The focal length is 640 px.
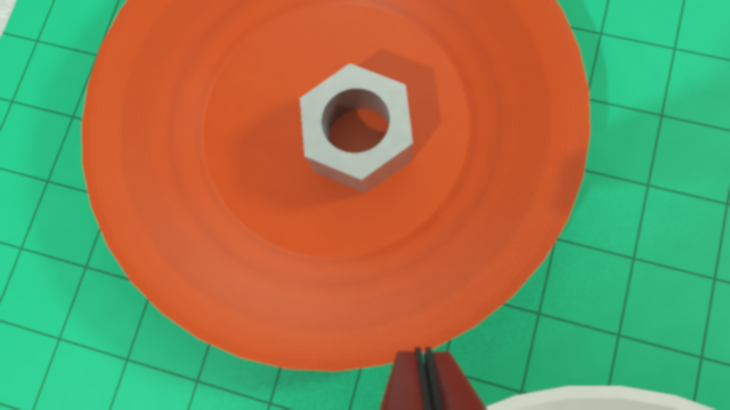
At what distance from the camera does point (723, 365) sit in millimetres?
186

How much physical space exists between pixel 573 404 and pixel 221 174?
12.5cm

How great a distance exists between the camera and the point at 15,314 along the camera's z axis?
8.15 inches

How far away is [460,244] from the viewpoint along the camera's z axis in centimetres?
18.9

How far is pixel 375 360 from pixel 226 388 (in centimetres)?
5.2

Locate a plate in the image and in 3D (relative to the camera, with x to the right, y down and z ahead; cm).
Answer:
[305, 236], at (-1.9, 1.0, 20.1)

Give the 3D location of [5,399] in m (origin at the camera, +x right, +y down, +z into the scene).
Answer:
(-0.113, 0.061, 0.201)

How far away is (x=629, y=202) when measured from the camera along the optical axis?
0.199 m

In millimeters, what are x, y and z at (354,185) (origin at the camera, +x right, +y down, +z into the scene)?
(-3, -6, 197)

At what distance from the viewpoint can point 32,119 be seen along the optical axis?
0.730 feet

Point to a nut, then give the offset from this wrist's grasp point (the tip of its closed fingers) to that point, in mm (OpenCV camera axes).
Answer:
(343, 100), offset (-16, -61, 93)

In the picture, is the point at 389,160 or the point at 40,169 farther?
the point at 40,169

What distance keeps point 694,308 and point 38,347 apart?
0.203 meters

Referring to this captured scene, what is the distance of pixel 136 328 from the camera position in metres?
0.203

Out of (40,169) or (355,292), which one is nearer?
(355,292)

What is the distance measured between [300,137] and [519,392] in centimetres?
10.4

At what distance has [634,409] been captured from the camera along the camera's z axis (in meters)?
0.166

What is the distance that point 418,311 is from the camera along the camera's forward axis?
18.2cm
